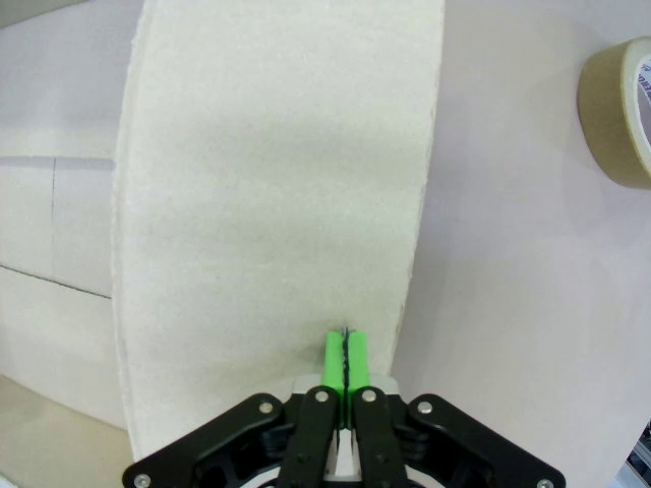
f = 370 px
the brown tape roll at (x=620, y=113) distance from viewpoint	6 inches
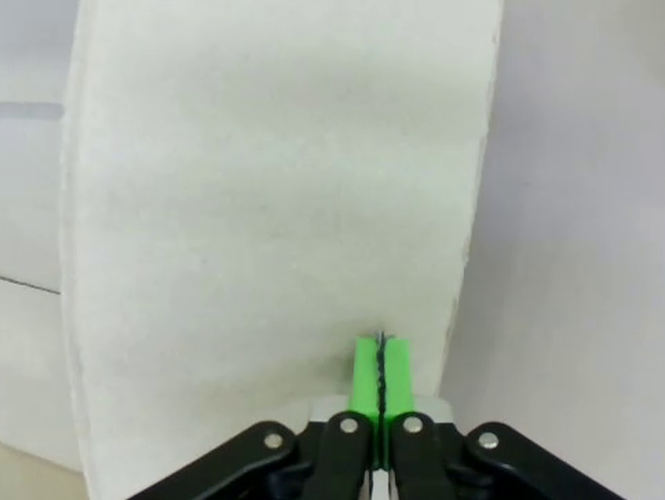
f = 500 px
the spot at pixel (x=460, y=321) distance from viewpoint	9 inches
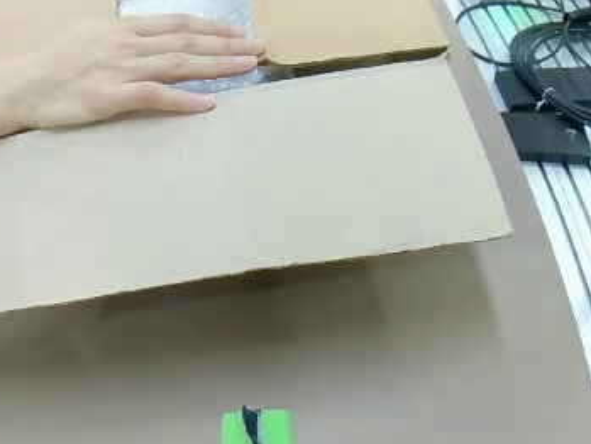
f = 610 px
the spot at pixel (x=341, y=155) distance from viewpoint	13 inches
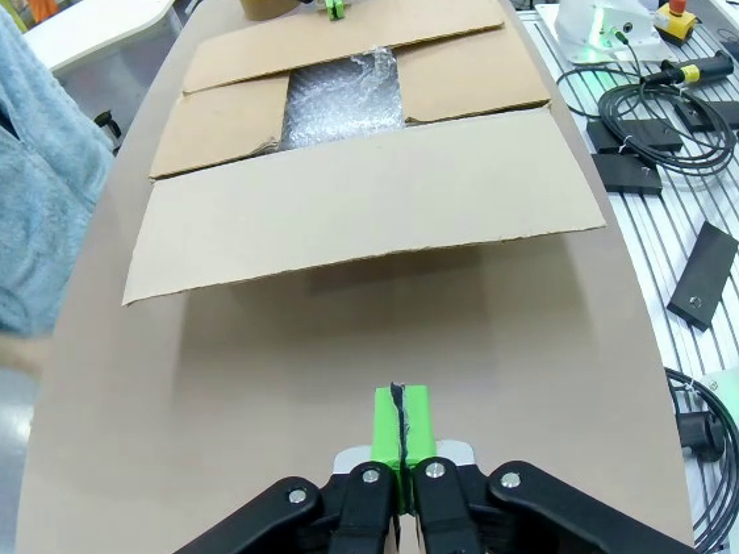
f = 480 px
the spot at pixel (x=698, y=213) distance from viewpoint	22 inches
